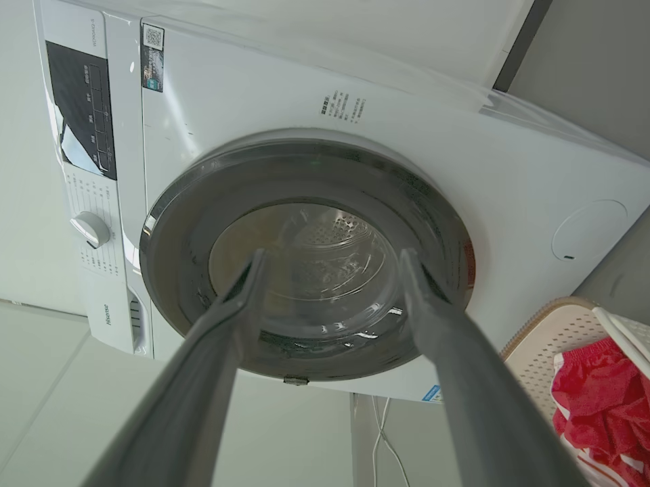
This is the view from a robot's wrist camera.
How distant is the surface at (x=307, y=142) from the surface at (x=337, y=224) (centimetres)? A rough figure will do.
20

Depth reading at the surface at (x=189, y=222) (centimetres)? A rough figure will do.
43

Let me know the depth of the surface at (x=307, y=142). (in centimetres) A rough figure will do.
35

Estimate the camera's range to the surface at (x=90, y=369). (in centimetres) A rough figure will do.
122

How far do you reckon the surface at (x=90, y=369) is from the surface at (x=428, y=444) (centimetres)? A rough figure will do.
120

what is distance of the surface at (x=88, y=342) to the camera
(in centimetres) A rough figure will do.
130

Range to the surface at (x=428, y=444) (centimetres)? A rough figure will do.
97

